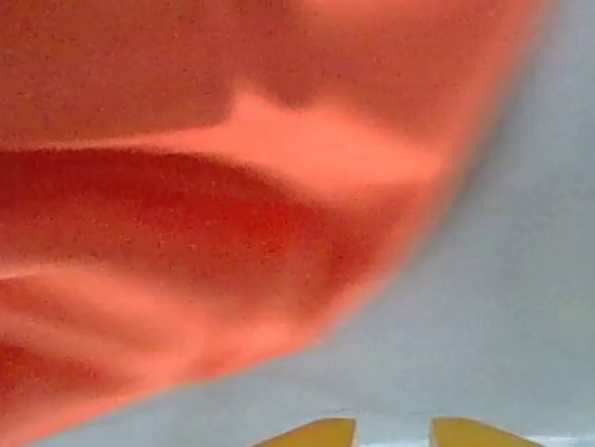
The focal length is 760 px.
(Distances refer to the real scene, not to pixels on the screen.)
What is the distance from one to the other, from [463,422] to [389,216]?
0.05 m

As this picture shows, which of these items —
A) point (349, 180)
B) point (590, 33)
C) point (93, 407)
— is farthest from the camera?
point (93, 407)

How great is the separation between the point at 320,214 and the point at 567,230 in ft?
0.14

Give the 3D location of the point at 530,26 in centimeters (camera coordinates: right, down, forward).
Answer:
(3.8, -3.2, 11.9)

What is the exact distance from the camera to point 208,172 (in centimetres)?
14.2

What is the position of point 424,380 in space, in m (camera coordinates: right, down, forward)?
(0.024, 0.029, 0.142)

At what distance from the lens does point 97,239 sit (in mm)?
147

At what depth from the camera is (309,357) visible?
154 mm

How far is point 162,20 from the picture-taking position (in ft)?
0.47

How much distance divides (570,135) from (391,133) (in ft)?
0.10

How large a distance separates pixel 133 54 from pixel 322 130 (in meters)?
0.04

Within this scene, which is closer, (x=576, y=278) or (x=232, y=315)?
(x=576, y=278)

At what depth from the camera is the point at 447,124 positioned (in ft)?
0.42

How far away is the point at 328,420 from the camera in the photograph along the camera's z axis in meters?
0.09

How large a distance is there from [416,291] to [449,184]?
0.070 ft

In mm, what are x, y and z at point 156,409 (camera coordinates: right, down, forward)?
(-31, 41, 176)

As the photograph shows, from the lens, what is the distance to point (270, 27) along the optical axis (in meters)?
0.13

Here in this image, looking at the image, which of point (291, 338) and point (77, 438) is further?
point (77, 438)

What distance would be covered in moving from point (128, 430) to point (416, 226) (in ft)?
0.29

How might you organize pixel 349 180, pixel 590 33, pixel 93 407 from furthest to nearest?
pixel 93 407, pixel 349 180, pixel 590 33

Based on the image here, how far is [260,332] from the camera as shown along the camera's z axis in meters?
0.15

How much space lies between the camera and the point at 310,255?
5.54 inches
